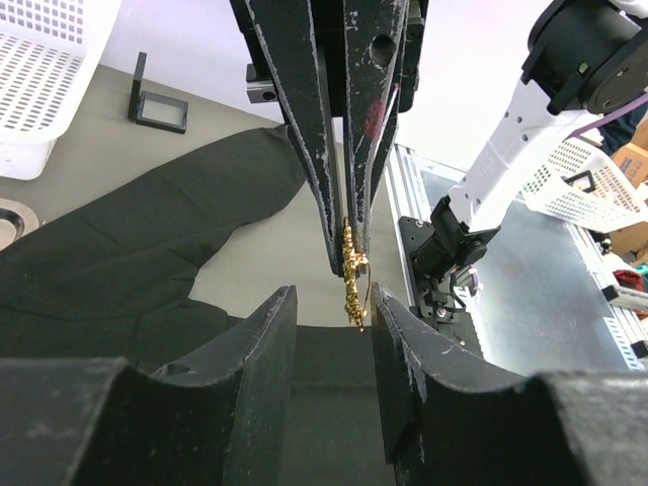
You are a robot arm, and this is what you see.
Question: If I'm looking through this camera, how far away is pixel (197, 281)? Round it.
Answer: The distance between the lens and pixel (197, 281) is 47 cm.

Question: Distance of pixel (158, 356) from the lens? Round it.
Answer: The distance between the camera and pixel (158, 356) comes out to 40 cm.

Question: What's the depth to pixel (244, 104)? Round it.
Answer: The camera is separated from pixel (244, 104) by 72 cm.

